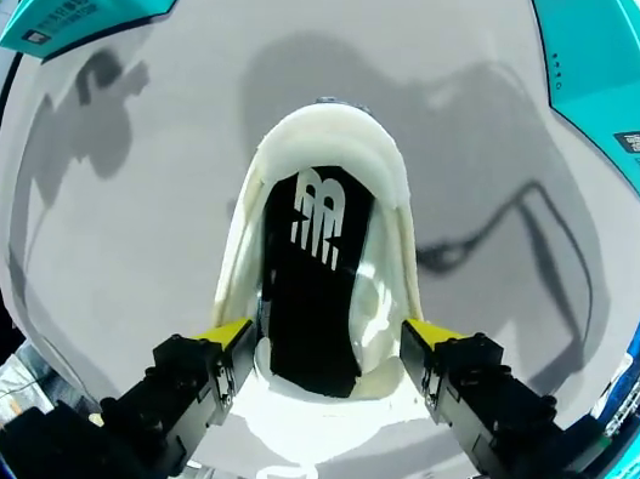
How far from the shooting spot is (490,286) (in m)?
0.193

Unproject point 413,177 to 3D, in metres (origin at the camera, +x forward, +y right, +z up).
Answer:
(0.179, 0.069, 0.046)

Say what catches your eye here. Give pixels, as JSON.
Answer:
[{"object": "black insole", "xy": [312, 302]}]

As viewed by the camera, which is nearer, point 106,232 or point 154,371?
point 154,371

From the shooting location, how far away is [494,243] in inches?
7.30

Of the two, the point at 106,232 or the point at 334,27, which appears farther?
the point at 106,232

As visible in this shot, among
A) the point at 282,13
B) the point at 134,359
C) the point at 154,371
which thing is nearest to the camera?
the point at 154,371

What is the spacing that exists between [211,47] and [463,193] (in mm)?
247

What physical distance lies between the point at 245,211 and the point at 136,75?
22.4 cm

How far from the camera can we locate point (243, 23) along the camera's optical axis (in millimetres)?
158

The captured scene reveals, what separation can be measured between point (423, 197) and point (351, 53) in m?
0.127

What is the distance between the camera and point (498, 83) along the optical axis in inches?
6.21

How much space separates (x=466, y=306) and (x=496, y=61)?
23.2cm

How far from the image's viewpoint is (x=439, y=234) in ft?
0.612

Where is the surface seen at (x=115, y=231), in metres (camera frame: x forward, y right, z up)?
(0.197, -0.203, 0.006)

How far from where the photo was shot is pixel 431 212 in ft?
0.602

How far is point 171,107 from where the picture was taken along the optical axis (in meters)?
0.174

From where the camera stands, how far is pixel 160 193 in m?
0.189
